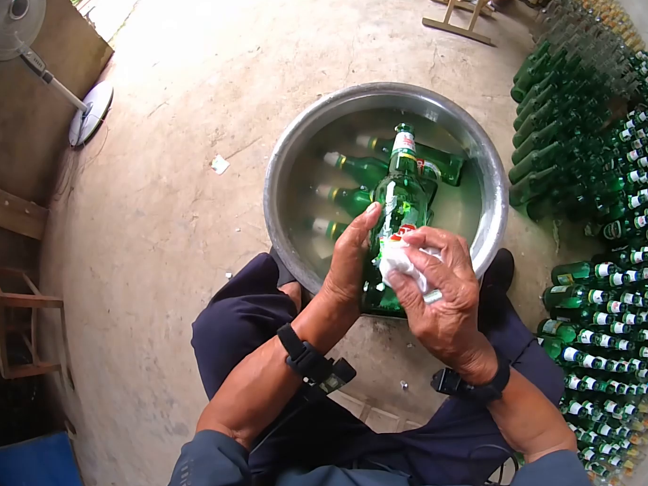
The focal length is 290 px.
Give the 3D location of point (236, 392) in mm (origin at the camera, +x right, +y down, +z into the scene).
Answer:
(-105, 170, 292)

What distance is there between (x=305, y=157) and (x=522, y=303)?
0.745m

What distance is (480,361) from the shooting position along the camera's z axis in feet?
0.826

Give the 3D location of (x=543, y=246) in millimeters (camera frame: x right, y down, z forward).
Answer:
(687, 20, 728)

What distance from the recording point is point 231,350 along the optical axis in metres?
0.340

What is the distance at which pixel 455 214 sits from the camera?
566mm

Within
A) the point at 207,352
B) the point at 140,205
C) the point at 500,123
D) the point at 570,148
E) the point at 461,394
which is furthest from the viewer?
the point at 140,205

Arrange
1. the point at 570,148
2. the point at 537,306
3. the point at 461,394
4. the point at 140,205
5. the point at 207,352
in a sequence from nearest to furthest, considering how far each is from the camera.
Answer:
the point at 461,394
the point at 207,352
the point at 570,148
the point at 537,306
the point at 140,205

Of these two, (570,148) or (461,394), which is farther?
(570,148)

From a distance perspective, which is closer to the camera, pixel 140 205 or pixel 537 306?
pixel 537 306

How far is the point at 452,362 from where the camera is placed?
25.6cm

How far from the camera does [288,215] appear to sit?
1.866ft

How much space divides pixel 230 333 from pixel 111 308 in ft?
3.019

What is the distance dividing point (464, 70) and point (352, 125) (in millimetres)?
625

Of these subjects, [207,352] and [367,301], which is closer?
[367,301]

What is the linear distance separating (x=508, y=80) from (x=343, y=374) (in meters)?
1.153

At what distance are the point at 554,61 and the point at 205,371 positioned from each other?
1253 millimetres

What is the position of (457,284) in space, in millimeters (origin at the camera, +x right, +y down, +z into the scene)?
(120, 39, 243)

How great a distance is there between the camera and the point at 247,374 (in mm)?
305

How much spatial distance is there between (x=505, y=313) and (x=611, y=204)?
0.617 metres

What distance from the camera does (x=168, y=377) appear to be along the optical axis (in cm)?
82.6

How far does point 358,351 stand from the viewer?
0.766 metres

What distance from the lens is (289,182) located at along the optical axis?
0.571m
